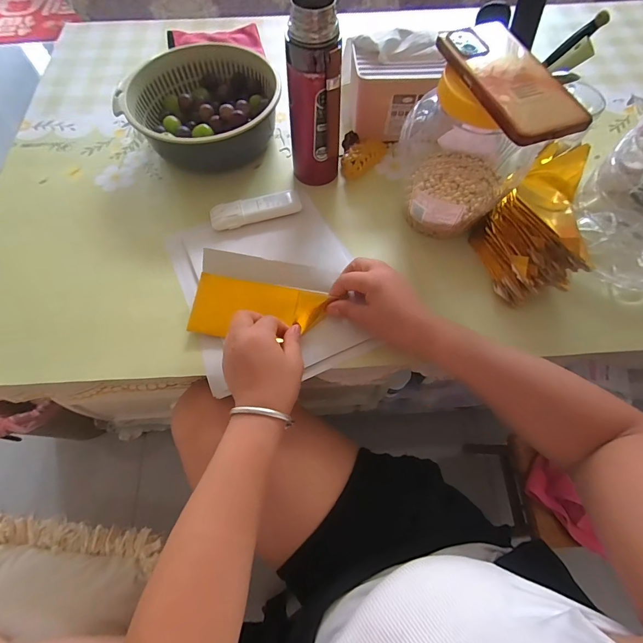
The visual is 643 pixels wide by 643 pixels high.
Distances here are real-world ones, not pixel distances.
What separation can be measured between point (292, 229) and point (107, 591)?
52.2 cm

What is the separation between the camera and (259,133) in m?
0.556

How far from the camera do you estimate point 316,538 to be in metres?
0.451

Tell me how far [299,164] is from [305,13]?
0.184 m

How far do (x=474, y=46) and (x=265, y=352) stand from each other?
0.366 m

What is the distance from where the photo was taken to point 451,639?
0.779 ft

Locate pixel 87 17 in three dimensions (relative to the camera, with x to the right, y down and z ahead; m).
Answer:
(-0.693, -0.902, 1.069)

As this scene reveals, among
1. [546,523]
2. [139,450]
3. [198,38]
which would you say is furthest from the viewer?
[139,450]

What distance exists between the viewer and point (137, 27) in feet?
2.347

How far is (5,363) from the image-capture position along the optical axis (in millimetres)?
434

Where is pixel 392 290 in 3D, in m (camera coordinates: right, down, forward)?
(0.076, -0.034, 0.385)

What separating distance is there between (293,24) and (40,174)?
449mm

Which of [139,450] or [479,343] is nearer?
[479,343]

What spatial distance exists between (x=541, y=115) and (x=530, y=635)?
392mm

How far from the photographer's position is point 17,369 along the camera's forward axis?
43.1cm

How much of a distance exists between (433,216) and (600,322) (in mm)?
250

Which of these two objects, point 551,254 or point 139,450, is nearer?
point 551,254

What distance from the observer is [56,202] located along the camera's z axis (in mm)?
532

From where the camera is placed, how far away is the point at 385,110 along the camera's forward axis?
53.5 centimetres

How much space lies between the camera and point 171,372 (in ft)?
1.420

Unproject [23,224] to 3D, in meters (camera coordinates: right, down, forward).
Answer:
(-0.424, -0.137, 0.513)

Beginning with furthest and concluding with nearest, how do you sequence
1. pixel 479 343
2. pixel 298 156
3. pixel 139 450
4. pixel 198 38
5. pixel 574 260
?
pixel 139 450
pixel 198 38
pixel 298 156
pixel 574 260
pixel 479 343
